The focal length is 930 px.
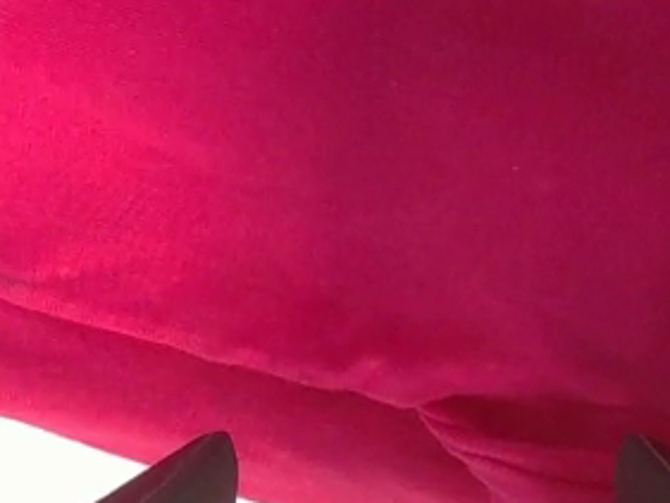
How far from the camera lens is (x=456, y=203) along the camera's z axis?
15.5 cm

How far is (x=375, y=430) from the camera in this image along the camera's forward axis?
18.0 cm

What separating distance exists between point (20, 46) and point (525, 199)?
9.4 centimetres

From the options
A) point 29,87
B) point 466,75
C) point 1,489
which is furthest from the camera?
point 1,489

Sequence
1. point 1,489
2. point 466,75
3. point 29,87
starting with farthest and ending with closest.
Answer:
point 1,489 > point 29,87 > point 466,75

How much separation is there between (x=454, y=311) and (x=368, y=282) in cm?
1.6

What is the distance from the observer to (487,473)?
0.169 metres

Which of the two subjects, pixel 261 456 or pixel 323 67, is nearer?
pixel 323 67

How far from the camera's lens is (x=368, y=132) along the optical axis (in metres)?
0.156

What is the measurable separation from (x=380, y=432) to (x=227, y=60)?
7.4 cm

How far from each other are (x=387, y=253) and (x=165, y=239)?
0.148 ft

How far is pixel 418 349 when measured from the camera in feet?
0.553

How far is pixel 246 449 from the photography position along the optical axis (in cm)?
19.2

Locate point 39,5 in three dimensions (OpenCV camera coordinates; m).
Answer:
(-0.050, -0.042, 0.171)

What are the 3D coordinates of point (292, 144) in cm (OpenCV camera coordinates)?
(-0.7, -1.8, 16.2)

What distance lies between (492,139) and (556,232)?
0.060ft

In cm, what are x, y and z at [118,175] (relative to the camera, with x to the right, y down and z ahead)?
(-4.0, -1.4, 18.0)

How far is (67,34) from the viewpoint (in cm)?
17.1

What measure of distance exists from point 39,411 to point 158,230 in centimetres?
6.1

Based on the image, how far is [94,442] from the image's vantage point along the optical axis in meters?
0.213

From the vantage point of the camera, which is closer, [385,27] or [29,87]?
[385,27]

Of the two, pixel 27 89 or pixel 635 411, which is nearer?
pixel 635 411

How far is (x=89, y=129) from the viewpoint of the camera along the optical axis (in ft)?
0.585
